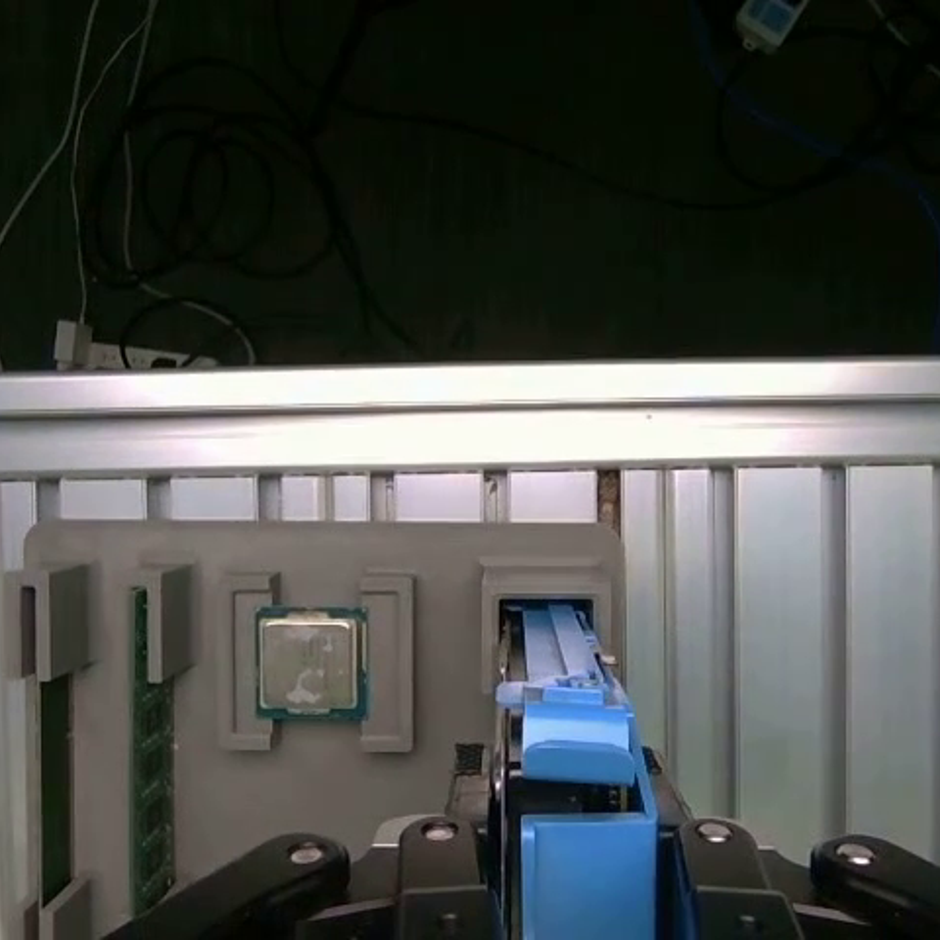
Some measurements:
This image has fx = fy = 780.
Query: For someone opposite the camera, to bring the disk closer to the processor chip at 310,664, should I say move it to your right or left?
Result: Right.
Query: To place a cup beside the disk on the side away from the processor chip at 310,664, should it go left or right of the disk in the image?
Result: Right.
